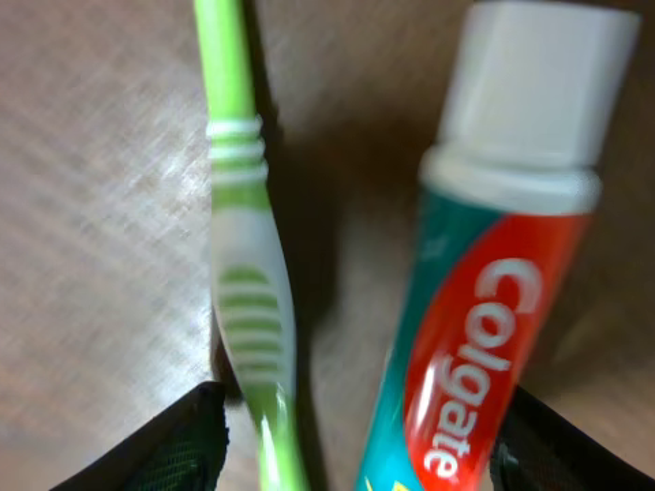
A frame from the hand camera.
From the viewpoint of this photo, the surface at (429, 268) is 7 centimeters away.
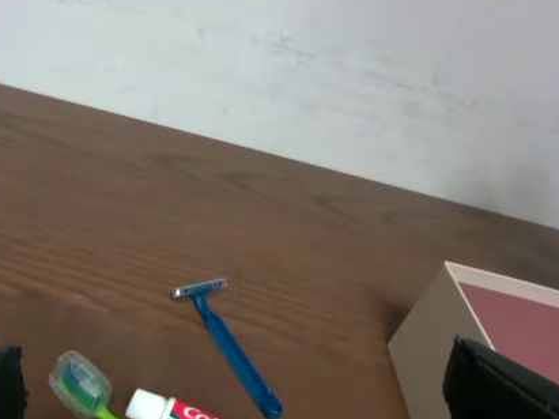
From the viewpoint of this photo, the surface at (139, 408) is 24 centimeters away.
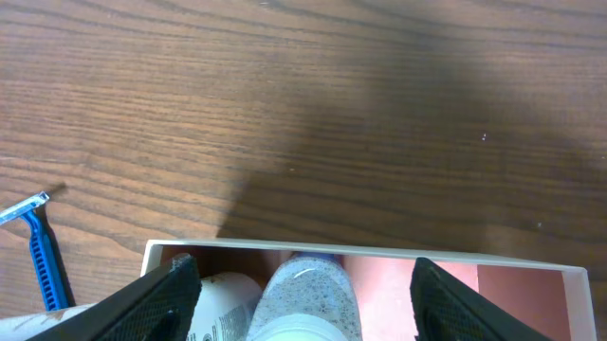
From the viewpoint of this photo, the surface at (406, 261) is 22 centimeters away.
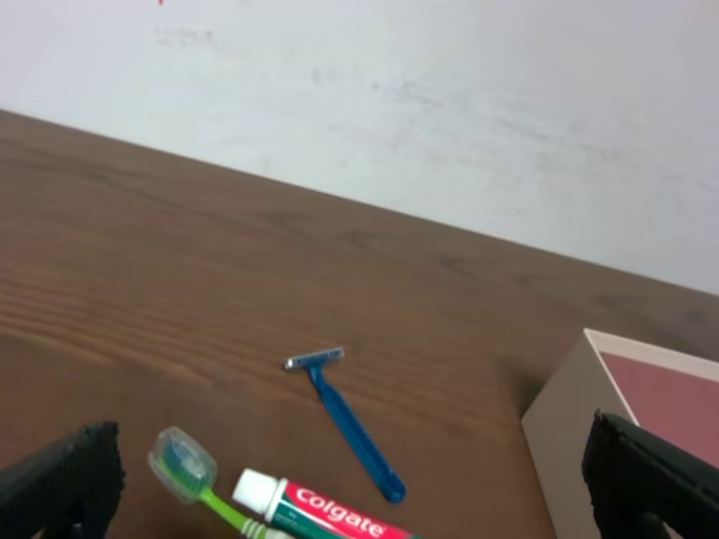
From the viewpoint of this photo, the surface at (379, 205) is 62 centimeters away.
